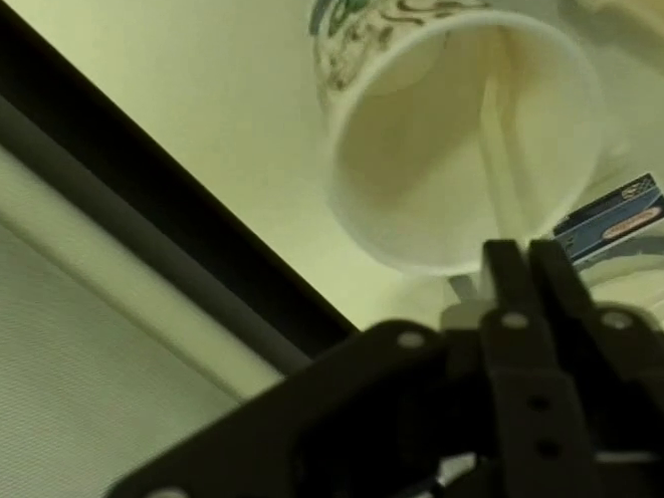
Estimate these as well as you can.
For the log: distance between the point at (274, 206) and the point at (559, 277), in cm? ~23.5 cm
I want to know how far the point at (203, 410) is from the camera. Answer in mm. ~409 mm
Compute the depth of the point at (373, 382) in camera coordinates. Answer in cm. ~10.9 cm
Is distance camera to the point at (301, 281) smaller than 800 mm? yes
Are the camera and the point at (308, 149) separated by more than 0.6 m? no
